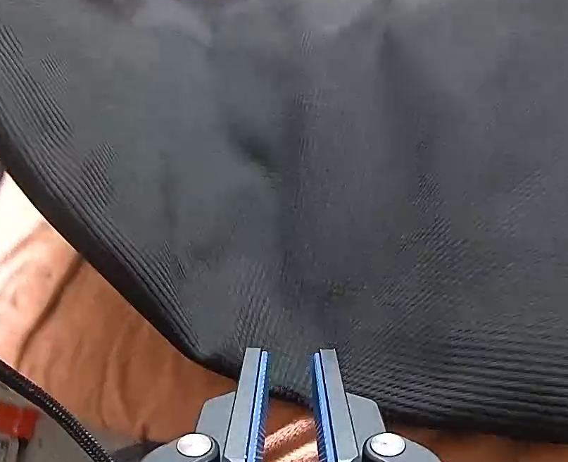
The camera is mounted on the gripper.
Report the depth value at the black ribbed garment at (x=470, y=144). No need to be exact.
about 17 centimeters
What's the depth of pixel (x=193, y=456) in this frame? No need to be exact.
about 7 centimeters
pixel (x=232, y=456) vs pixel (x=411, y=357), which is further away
pixel (x=411, y=357)
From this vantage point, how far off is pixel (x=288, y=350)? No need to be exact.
about 16 centimeters
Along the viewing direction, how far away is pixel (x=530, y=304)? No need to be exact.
about 12 centimeters
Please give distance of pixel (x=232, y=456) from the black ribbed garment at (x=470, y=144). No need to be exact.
about 15 centimeters
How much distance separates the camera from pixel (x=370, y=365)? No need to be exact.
about 14 centimeters
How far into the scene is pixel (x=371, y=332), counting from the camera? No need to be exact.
about 15 centimeters
